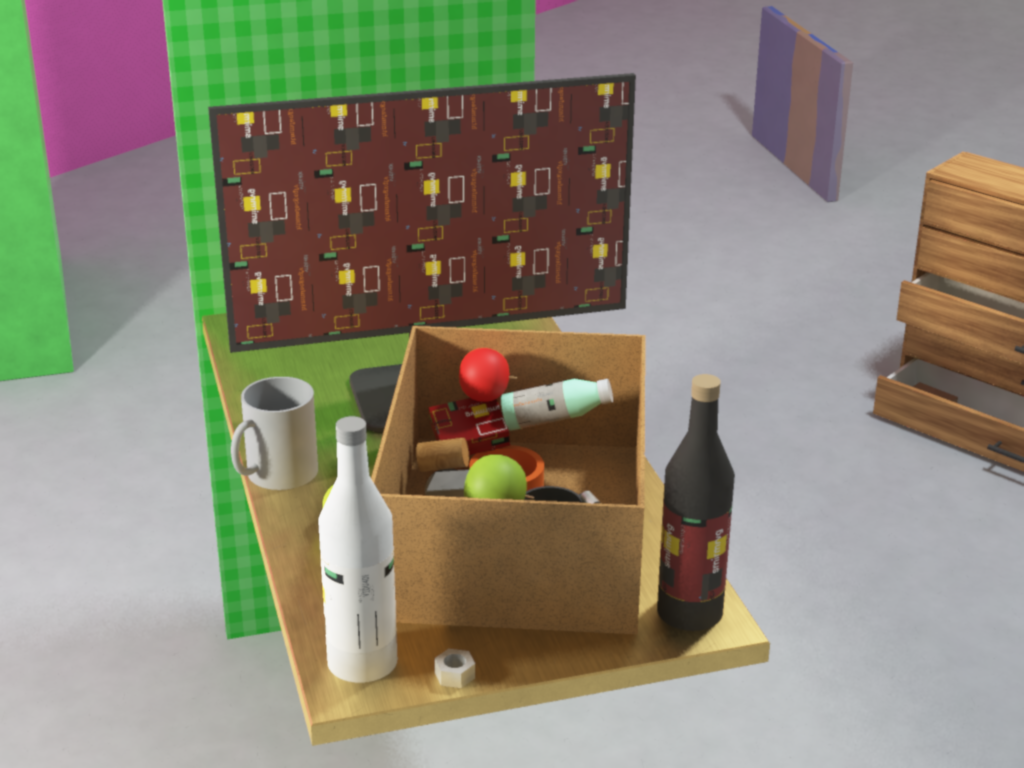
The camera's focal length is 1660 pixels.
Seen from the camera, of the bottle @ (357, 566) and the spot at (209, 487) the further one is the spot at (209, 487).
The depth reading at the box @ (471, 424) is 2.10 m.
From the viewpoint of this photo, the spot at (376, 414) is 2.26 m away.
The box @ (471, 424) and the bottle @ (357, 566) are 0.42 m apart.
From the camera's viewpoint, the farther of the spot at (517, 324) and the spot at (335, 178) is the spot at (517, 324).
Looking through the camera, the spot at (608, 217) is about 2.26 m away.
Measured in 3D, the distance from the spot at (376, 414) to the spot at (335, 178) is 0.34 m.
